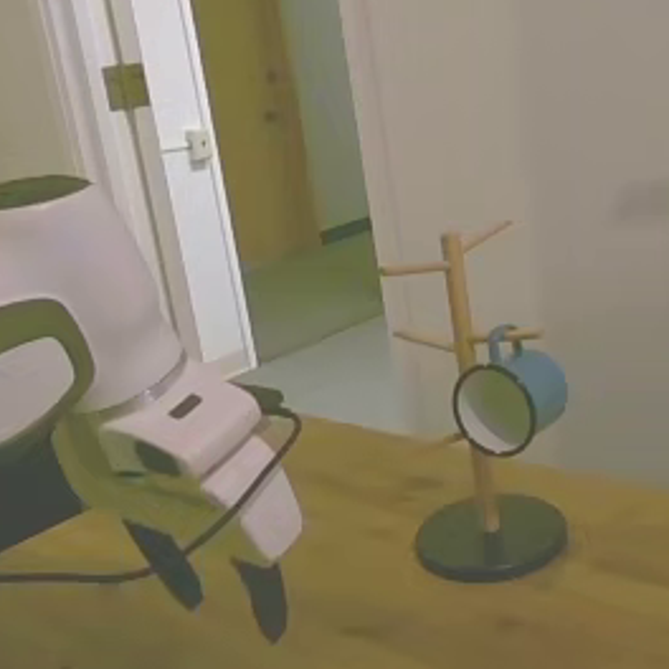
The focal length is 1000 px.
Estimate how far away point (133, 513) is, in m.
0.69
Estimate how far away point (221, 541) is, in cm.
63.6
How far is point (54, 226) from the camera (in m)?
0.54
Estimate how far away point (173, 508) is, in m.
0.65
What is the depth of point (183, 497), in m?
0.64
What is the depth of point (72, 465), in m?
0.70
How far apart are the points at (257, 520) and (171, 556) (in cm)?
16.2
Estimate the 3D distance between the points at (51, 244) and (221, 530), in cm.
20.9
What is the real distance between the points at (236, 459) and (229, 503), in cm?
2.6
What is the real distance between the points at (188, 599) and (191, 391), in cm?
21.4
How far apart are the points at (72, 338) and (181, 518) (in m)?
0.17
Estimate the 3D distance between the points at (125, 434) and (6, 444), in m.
0.08
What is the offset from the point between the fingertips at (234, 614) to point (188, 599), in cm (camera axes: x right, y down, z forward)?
-3.7, -0.7, 1.5
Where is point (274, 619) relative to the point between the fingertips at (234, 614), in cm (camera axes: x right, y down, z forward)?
3.6, -0.8, -3.8
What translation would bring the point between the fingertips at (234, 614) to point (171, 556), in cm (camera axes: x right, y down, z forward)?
-4.6, -4.3, -0.2
